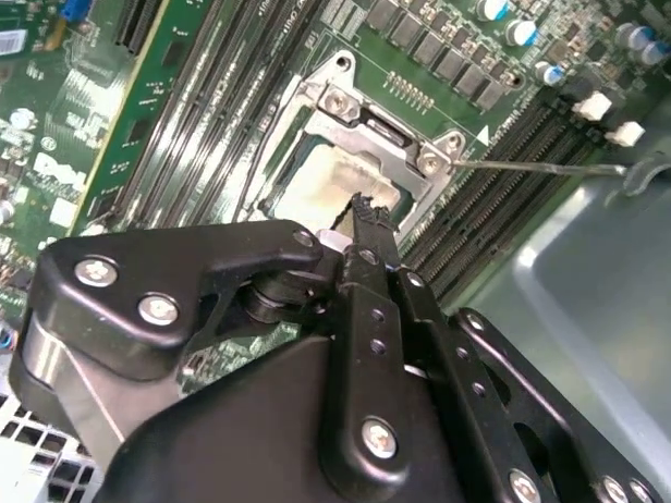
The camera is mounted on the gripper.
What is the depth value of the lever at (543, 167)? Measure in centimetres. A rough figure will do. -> 18 cm from the camera.
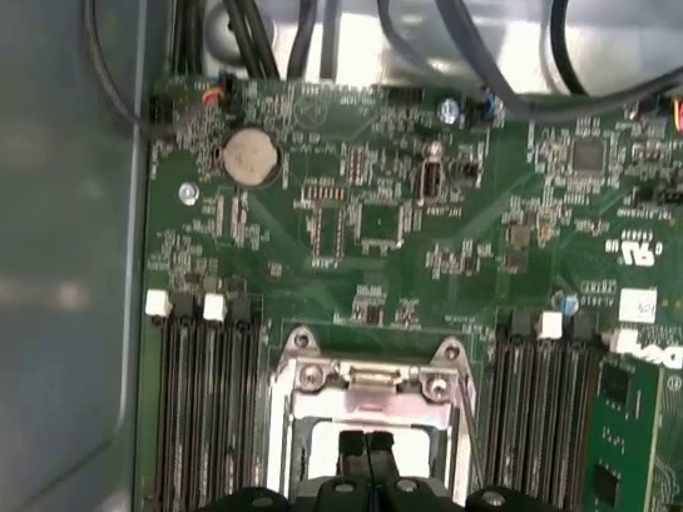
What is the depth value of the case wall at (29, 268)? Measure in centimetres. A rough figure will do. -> 13 cm from the camera.
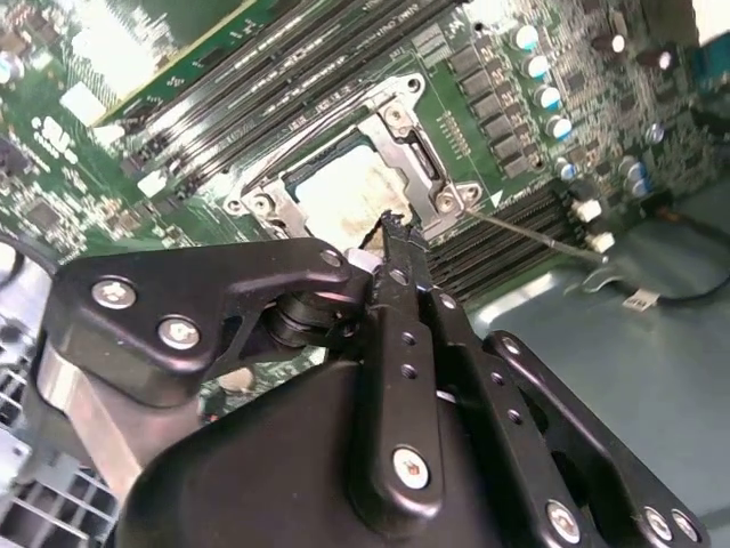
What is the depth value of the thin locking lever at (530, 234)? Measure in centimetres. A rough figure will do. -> 22 cm from the camera.
